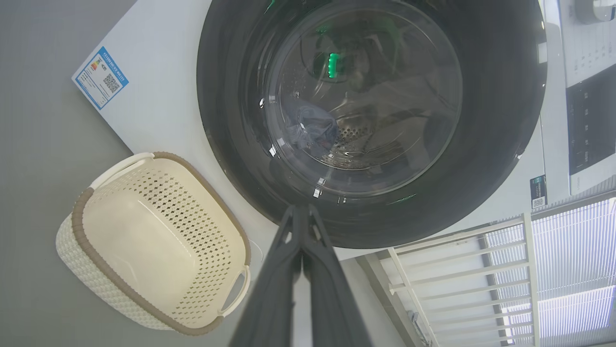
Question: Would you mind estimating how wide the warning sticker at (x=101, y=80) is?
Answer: 6.8 cm

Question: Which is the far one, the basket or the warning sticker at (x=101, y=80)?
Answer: the basket

